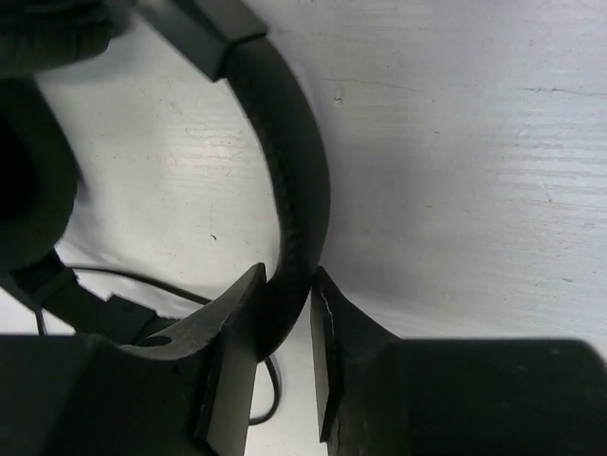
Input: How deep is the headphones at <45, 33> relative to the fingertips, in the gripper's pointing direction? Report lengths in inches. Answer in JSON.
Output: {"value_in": 1.6}
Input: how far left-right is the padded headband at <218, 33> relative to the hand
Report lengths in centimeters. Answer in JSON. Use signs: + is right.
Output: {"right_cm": -1.6}
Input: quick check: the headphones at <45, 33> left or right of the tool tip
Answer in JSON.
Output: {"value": "left"}
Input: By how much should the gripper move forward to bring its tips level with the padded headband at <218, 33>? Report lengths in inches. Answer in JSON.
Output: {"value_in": 0.8}
